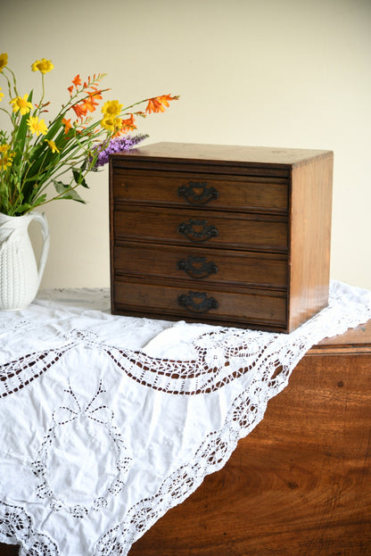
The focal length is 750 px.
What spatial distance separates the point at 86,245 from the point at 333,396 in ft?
3.15

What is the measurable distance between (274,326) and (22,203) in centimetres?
56

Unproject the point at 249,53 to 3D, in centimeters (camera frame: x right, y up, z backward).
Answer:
(17, 60, -202)

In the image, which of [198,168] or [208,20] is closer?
[198,168]

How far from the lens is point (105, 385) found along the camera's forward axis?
133cm

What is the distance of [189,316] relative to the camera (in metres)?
1.46

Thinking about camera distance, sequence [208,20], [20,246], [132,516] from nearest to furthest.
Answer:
1. [132,516]
2. [20,246]
3. [208,20]

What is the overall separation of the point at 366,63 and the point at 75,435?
131cm

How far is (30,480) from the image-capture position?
129cm

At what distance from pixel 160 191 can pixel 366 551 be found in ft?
2.56

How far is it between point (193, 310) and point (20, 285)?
356 mm

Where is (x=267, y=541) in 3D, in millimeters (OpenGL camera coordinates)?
(150, -485, -1376)

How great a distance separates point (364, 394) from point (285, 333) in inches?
7.0

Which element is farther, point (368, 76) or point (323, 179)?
point (368, 76)

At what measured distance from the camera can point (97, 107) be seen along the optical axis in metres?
2.04

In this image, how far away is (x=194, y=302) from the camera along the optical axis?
1.44 metres

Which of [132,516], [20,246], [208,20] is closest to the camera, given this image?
[132,516]

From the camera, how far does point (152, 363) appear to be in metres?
1.32

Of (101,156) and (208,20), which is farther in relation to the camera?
(208,20)

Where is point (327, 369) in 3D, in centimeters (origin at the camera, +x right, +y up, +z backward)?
(26, -16, -135)

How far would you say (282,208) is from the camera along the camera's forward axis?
1.33 metres

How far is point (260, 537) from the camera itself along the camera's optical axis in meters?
1.37

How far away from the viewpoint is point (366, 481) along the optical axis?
136cm
